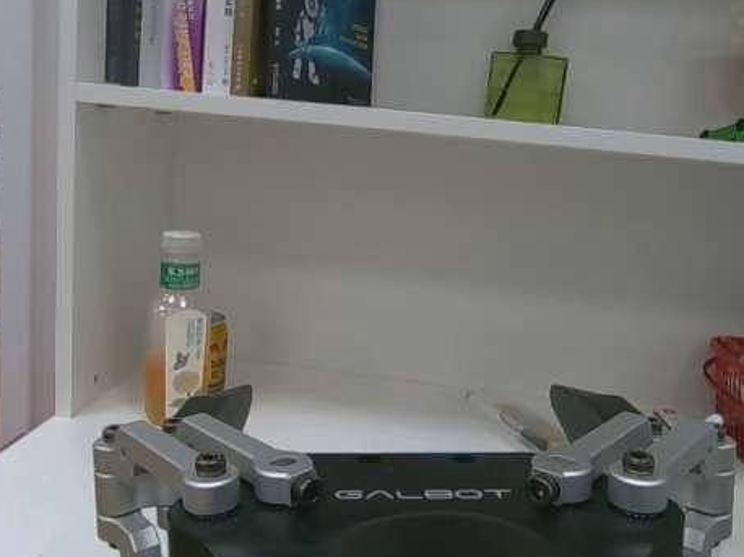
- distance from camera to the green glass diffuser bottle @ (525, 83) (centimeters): 73.1
